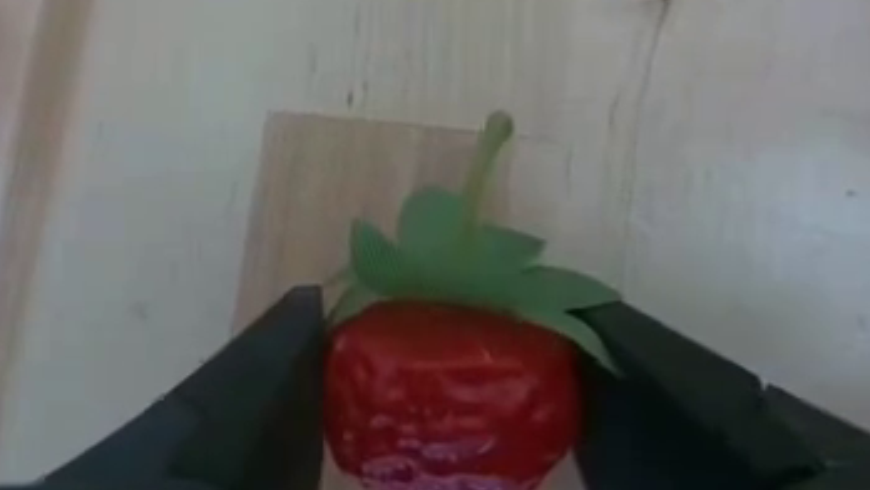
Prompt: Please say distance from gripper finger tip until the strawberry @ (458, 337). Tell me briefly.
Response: Around 17 mm to the strawberry @ (458, 337).

